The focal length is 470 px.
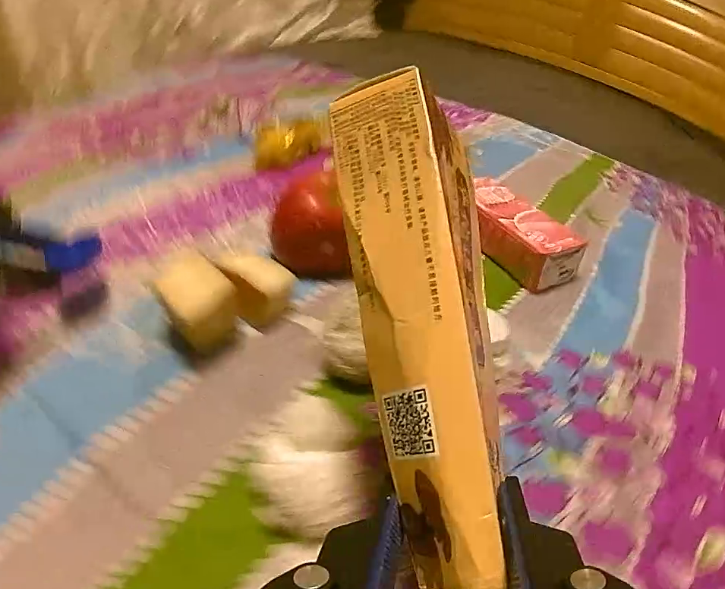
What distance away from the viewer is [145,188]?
42.0 cm

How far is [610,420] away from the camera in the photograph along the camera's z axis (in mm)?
231

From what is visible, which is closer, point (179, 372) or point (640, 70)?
point (179, 372)

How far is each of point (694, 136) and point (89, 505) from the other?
60.24 inches

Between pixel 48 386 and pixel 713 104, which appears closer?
pixel 48 386

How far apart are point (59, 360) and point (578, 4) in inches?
69.66

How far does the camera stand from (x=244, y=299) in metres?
0.27

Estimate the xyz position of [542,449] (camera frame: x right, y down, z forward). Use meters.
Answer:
(0.090, 0.078, 0.214)

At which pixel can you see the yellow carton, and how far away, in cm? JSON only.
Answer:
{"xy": [421, 310], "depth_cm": 9.7}

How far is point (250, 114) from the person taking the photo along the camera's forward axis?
621mm

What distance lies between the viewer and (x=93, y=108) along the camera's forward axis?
678 millimetres

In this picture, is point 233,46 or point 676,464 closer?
point 676,464

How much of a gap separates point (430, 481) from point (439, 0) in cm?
196.0

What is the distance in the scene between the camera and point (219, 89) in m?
0.75

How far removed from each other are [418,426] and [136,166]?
0.49 meters

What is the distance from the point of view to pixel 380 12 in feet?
5.32

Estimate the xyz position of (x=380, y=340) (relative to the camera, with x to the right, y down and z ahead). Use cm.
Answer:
(0.4, 1.0, 10.1)

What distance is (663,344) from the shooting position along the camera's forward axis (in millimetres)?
295
